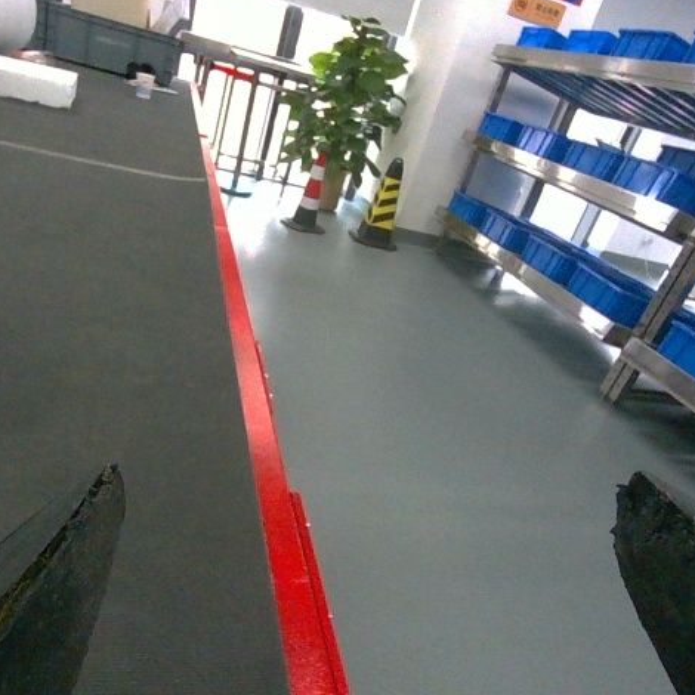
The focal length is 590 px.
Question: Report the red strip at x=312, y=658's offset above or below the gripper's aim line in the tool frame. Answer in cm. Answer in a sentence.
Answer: The TCP, moving up or down in the tool frame to center on the red strip at x=312, y=658, needs to go 27 centimeters down.

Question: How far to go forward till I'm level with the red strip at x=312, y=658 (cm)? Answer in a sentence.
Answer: The forward distance from the fingertips along the approach axis to the red strip at x=312, y=658 is 14 centimeters.

